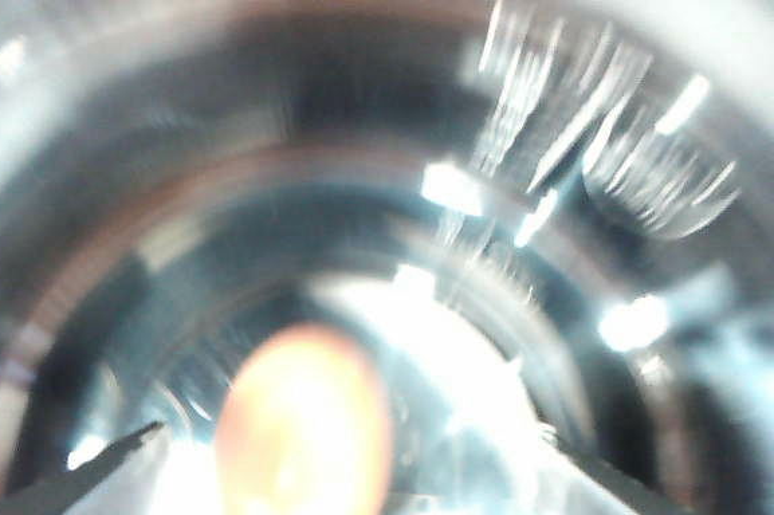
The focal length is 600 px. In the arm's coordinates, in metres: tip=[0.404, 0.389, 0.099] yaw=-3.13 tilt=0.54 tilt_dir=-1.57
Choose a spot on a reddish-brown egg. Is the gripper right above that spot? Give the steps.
Reddish-brown egg: at (306, 458)
Where the gripper would land: (354, 436)
Offset right in the picture ≈ -0.011 m
Offset up in the picture ≈ -0.005 m
Picture right, in the arm's axes = (cos(yaw), sin(yaw)) = (cos(-3.13), sin(-3.13)) = (-1.000, -0.012)
Picture up, in the arm's axes = (-sin(yaw), cos(yaw)) = (0.012, -1.000)
Move = offset right × picture right + offset up × picture up = -0.011 × (-1.000, -0.012) + (-0.005) × (0.012, -1.000) = (0.011, 0.005) m
Target = tip + move = (0.404, 0.389) + (0.011, 0.005) = (0.415, 0.394) m
Length of the move = √(0.011² + 0.005²) = 0.012 m
Lined up (within 0.02 m)? 0.012 < 0.02, so yes
